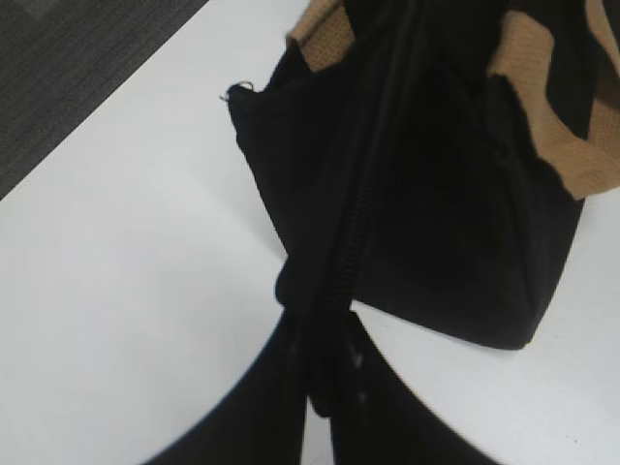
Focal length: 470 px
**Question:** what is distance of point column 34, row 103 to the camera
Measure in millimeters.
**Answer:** Looks like 1224 millimeters.

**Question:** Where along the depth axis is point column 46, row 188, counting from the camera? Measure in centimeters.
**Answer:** Estimated at 38 centimeters.

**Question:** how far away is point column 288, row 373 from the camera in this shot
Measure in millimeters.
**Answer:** It's roughly 87 millimeters from the lens.

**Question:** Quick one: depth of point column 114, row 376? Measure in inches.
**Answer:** Maybe 12 inches.

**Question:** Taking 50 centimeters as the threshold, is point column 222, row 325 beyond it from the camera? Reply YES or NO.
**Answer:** NO

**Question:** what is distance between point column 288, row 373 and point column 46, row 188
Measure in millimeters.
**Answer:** Straight line: 363 millimeters.

